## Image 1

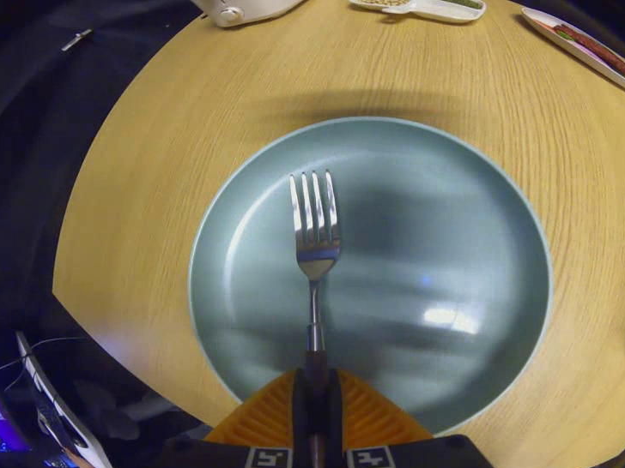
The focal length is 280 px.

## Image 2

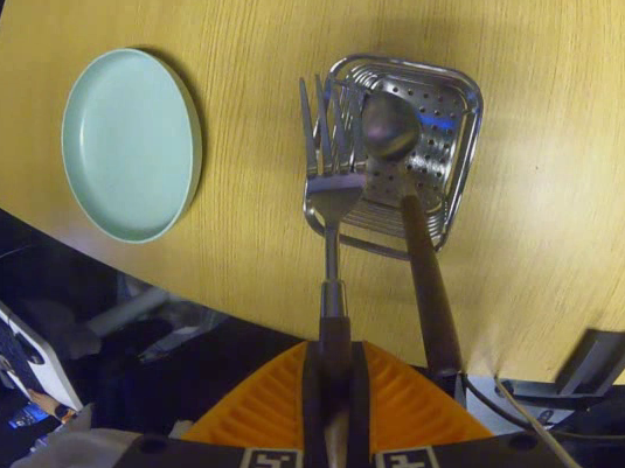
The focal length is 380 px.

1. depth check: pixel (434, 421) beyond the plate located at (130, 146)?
No
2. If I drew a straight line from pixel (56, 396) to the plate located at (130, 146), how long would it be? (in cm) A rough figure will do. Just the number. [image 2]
107
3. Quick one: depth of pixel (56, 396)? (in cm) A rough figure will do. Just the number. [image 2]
89
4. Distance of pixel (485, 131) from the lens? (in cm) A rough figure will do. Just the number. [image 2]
23
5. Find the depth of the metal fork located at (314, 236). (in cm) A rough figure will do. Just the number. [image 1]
16
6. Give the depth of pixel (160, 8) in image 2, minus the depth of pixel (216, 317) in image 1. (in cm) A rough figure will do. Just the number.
13
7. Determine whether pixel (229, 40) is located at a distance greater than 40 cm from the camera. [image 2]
No
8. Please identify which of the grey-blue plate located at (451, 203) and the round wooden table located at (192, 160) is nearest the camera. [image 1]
grey-blue plate
